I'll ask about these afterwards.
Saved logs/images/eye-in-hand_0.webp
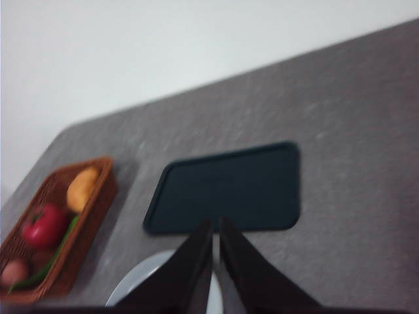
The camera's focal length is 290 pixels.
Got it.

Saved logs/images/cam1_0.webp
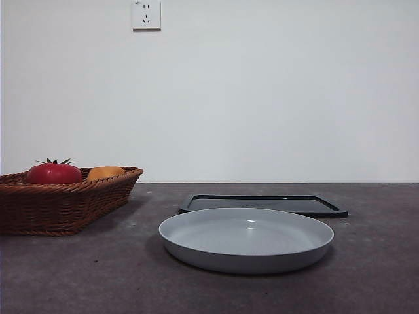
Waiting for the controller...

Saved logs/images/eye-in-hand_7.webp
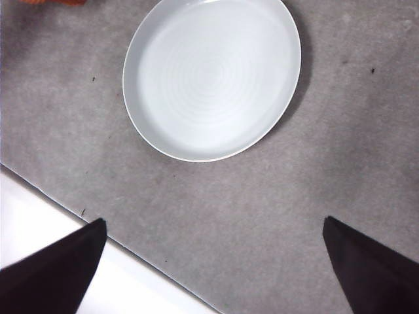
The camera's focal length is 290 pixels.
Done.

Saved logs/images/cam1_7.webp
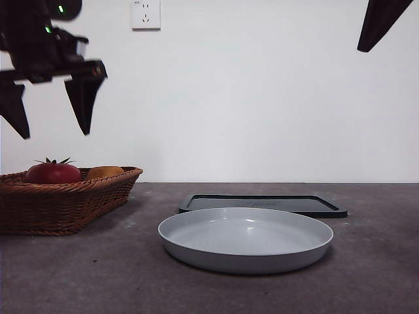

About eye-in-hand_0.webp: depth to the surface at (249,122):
59 cm
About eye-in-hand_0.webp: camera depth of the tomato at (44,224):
54 cm
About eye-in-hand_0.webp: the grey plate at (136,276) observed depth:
44 cm
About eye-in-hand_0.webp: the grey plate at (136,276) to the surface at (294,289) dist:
42 cm
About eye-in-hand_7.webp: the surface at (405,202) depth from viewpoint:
24 cm
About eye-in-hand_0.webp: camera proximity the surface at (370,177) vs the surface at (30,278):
The surface at (370,177)
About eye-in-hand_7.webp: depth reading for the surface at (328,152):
26 cm
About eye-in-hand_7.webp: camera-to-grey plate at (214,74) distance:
30 cm
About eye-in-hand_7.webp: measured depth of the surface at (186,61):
31 cm
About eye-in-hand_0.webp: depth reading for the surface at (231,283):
9 cm
